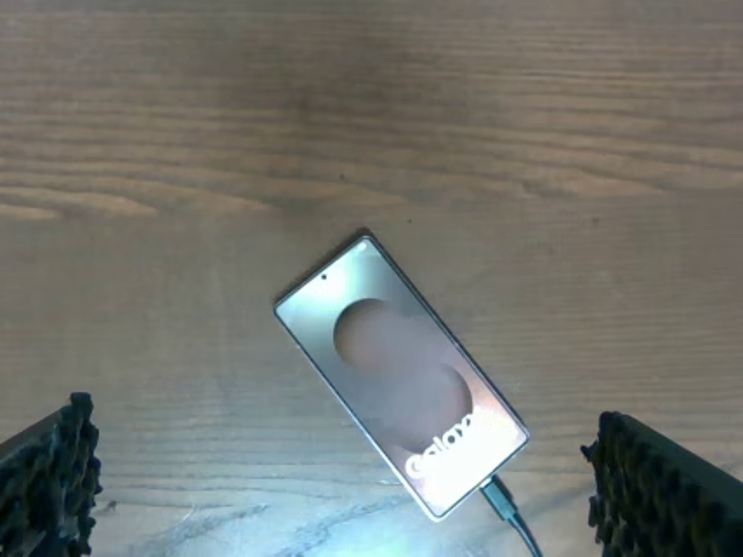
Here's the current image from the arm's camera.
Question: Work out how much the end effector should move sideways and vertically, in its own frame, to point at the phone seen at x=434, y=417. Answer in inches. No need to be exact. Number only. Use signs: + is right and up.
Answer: (2, -7)

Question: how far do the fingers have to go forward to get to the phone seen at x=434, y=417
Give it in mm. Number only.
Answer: 193

